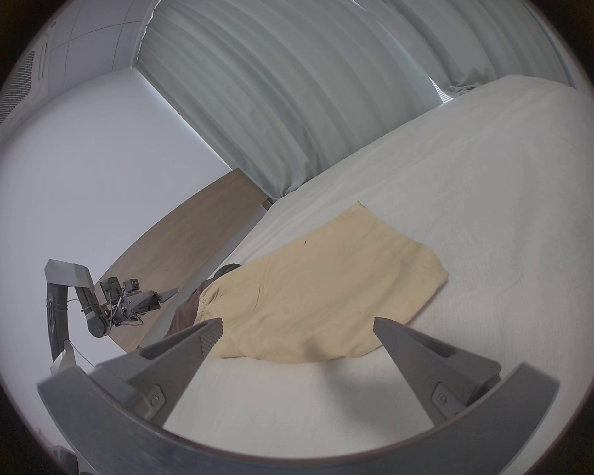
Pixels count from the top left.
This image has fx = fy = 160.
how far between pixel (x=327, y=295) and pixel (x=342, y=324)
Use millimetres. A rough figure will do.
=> 50 mm
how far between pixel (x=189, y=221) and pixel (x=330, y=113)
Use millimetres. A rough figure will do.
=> 1126 mm
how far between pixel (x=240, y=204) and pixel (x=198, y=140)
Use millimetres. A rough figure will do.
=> 756 mm
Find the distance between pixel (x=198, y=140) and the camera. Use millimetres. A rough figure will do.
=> 1204 mm
